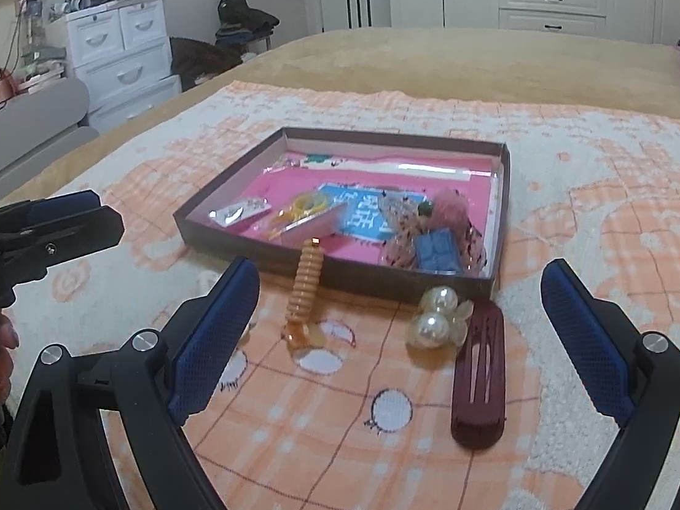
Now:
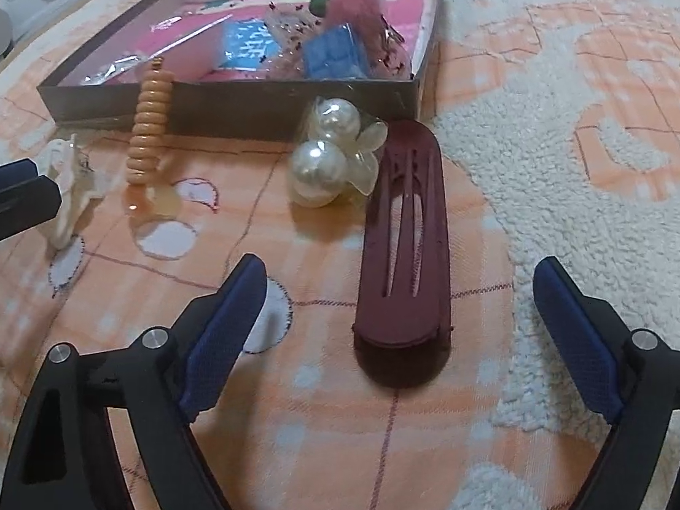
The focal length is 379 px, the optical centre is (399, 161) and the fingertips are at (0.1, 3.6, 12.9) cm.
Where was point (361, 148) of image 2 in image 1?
[457, 317]
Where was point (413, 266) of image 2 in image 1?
[485, 385]
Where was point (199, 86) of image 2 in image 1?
[340, 261]
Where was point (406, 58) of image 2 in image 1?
[482, 249]
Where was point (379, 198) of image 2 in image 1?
[466, 346]
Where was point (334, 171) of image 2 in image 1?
[442, 332]
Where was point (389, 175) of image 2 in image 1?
[472, 332]
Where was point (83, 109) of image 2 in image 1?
[213, 241]
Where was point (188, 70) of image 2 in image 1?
[316, 232]
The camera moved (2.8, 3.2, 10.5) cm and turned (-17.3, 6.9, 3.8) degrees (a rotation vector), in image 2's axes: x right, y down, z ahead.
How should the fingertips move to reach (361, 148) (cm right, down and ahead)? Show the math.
In image 1: (457, 317)
Lens distortion: too large to triangulate
Depth ≈ 14.8 cm
Right of the camera = (x - centre x) · depth / focal length = (361 - 399) · 14.8 / 379 = -1.5 cm
Down from the camera = (y - centre y) · depth / focal length = (148 - 161) · 14.8 / 379 = -0.5 cm
Offset = (right, down, depth) - fingertips = (-1.5, -0.5, 14.8) - (0.1, 3.6, 12.9) = (-1.6, -4.1, 1.9) cm
Between the fingers? no
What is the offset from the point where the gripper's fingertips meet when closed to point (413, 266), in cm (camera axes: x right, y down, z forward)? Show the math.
In image 1: (485, 385)
Lens distortion: too large to triangulate
Depth ≈ 12.5 cm
Right of the camera = (x - centre x) · depth / focal length = (413 - 399) · 12.5 / 379 = 0.5 cm
Down from the camera = (y - centre y) · depth / focal length = (266 - 161) · 12.5 / 379 = 3.5 cm
Offset = (right, down, depth) - fingertips = (0.5, 3.5, 12.5) - (0.1, 3.6, 12.9) = (0.4, -0.1, -0.4) cm
Between the fingers? yes
